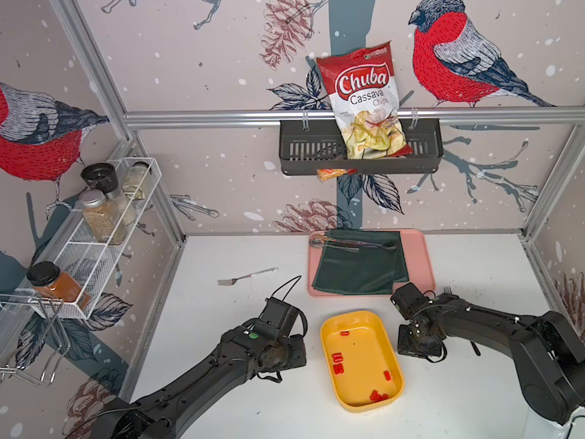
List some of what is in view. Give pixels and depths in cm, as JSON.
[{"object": "clear pale spice jar", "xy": [133, 176], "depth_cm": 86.8}, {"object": "silver metal fork", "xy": [231, 281], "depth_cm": 110.3}, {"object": "black wire hanging basket", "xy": [308, 150], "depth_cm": 108.2}, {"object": "aluminium frame crossbar", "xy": [133, 118], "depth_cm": 94.3}, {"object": "white wire spice rack", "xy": [66, 285], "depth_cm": 64.7}, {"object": "silver lid spice jar", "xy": [102, 214], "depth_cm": 72.7}]
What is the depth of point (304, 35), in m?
0.84
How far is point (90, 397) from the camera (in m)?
0.85
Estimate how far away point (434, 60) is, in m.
0.88
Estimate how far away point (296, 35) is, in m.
0.84
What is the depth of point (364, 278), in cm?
109.8
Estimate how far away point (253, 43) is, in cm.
84.8
